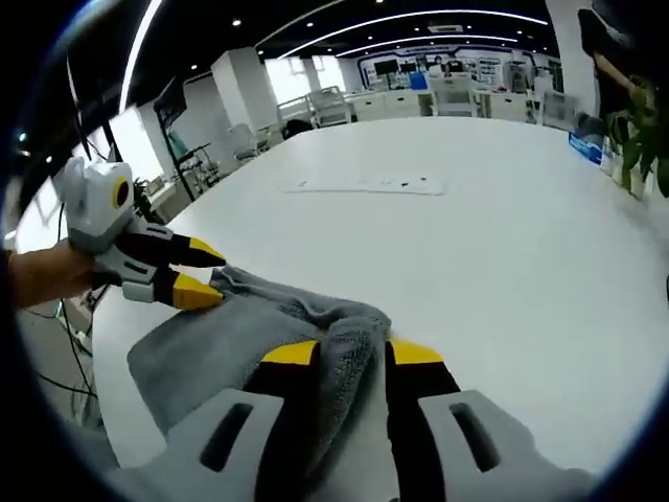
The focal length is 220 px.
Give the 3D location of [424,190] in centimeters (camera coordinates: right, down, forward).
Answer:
(11.2, -7.7, 29.5)

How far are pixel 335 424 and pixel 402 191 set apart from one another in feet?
0.955

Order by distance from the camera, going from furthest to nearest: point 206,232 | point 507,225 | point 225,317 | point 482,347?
point 206,232, point 507,225, point 225,317, point 482,347

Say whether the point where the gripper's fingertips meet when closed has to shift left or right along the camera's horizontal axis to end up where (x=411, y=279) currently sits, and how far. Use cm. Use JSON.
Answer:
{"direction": "right", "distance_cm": 4.6}

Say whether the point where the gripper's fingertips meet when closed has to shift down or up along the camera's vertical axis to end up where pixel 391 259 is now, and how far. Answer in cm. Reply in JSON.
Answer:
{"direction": "up", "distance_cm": 4.1}

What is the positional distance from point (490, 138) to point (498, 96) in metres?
2.012

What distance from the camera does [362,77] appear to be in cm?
585.6

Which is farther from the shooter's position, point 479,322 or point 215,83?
point 215,83

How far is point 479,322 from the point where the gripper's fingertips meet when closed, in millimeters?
90

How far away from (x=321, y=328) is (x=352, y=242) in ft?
0.420

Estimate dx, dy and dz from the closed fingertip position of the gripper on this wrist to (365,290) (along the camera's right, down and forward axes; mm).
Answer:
(6, -15, 66)

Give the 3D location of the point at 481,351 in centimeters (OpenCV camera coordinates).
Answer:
(9.5, 7.5, 12.2)

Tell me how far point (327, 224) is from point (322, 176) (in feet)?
0.600

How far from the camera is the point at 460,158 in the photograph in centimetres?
36.0

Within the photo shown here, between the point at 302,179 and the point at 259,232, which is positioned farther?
the point at 302,179

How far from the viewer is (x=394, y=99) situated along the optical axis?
2.106 metres

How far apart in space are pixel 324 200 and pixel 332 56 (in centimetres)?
765.0

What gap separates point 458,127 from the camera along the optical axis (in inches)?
21.12

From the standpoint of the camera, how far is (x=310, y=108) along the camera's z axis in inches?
98.20

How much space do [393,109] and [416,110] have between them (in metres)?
0.271

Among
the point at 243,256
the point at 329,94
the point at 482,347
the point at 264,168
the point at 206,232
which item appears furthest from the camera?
the point at 329,94

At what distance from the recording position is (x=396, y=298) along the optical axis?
0.179m

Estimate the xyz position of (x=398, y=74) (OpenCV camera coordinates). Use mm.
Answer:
(1343, -4328, 4322)

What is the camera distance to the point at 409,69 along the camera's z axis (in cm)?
425.0

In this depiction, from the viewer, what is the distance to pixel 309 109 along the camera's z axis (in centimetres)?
245.6

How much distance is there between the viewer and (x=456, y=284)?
171mm

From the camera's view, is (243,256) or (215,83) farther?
(215,83)
